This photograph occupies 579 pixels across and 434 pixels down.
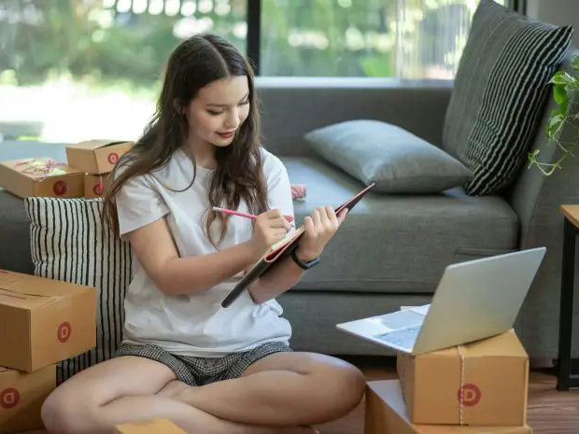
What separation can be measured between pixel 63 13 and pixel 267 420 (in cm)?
251

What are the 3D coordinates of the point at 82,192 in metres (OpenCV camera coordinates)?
(-0.50, -0.06, 4.09)

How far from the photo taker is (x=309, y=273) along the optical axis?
158 inches

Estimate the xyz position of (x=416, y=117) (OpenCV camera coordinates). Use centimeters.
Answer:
(38, -30, 502)

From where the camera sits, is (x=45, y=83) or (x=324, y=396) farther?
(x=45, y=83)

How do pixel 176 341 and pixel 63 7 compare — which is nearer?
pixel 176 341

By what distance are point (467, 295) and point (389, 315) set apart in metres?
0.43

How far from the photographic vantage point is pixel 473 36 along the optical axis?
4744mm

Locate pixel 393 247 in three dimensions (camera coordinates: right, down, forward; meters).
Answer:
(0.25, 0.07, 4.01)

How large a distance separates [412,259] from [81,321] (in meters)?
0.90

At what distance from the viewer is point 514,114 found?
4.02 meters

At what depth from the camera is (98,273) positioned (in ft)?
12.3

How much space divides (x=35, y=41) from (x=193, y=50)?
7.49 ft

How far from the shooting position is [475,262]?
2.69 meters

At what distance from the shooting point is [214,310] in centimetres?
338

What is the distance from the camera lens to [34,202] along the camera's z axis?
374cm

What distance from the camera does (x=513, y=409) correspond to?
2856 mm

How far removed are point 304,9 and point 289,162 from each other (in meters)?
0.77

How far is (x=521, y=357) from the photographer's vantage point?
2.83 metres

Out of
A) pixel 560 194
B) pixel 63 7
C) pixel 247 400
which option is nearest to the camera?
pixel 247 400

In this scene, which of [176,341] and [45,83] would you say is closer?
[176,341]

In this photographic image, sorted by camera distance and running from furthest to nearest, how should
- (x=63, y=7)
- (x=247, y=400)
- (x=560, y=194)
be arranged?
(x=63, y=7)
(x=560, y=194)
(x=247, y=400)

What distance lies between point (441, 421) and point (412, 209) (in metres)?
1.24
